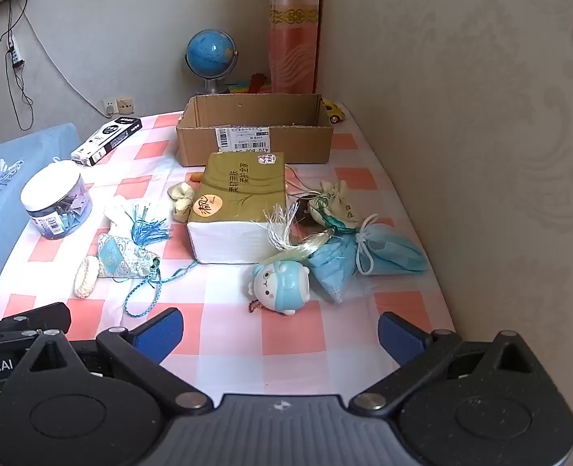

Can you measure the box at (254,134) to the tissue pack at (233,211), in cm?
In the real scene, the box at (254,134) and the tissue pack at (233,211) are separated by 17.2 centimetres, point to point.

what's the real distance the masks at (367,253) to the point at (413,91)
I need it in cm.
The 3D distance between the masks at (367,253) and the point at (413,91) comes to 23.3 centimetres.

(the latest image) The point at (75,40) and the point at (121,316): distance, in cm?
The distance from the point at (75,40) to the point at (121,316) is 148.6 centimetres.

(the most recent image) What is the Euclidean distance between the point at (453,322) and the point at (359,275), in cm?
The 3D distance between the point at (453,322) and the point at (359,275) comes to 11.7 centimetres.

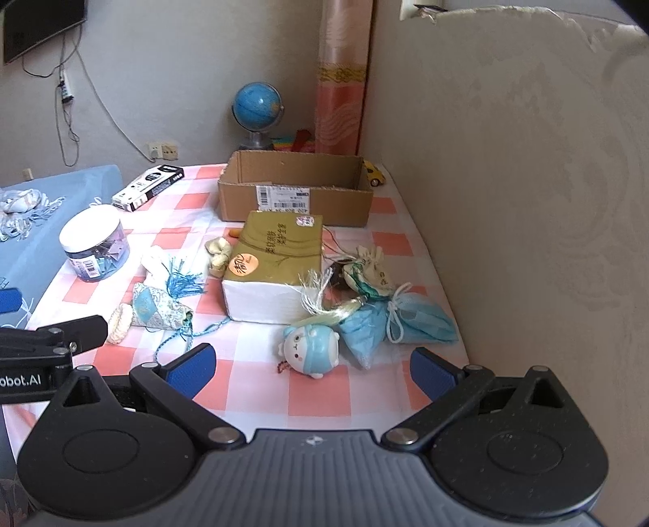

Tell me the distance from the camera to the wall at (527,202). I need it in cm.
The wall at (527,202) sits 21.6 centimetres from the camera.

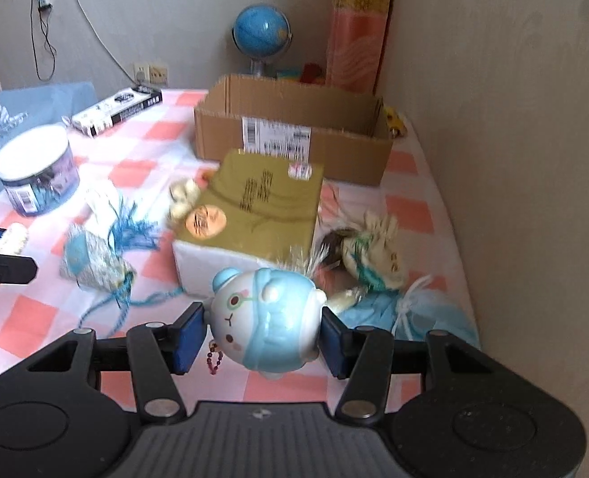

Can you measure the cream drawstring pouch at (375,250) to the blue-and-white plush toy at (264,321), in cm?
The blue-and-white plush toy at (264,321) lies at a distance from the cream drawstring pouch at (375,250) of about 18.2 centimetres.

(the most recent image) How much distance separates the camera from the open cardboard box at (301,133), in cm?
Seen from the camera, the open cardboard box at (301,133) lies at a depth of 34.9 centimetres.

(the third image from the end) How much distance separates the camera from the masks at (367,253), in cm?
The masks at (367,253) sit 28.7 centimetres from the camera.

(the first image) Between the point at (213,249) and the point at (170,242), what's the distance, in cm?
Going straight from the point at (213,249) to the point at (170,242) covers 7.4 centimetres.

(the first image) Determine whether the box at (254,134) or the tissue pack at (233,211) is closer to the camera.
Of the tissue pack at (233,211) and the box at (254,134), the one nearer the lens is the tissue pack.

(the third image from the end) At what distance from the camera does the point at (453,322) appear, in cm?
The camera is separated from the point at (453,322) by 27.7 centimetres.

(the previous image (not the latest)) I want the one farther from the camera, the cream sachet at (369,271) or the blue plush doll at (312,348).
Between the blue plush doll at (312,348) and the cream sachet at (369,271), the one that lies farther from the camera is the cream sachet.

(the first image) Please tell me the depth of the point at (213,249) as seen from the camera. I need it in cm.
The distance from the camera to the point at (213,249) is 30.0 centimetres.

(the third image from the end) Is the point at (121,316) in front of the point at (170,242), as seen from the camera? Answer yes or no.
yes

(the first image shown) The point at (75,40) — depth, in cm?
Seen from the camera, the point at (75,40) lies at a depth of 95.8 centimetres.

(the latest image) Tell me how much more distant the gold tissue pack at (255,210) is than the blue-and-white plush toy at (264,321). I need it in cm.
Relative to the blue-and-white plush toy at (264,321), the gold tissue pack at (255,210) is further back by 13.7 centimetres.

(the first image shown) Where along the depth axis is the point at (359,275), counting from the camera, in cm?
Looking through the camera, the point at (359,275) is about 31.0 centimetres away.

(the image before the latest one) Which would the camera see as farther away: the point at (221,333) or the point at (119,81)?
Of the point at (221,333) and the point at (119,81), the one farther from the camera is the point at (119,81).

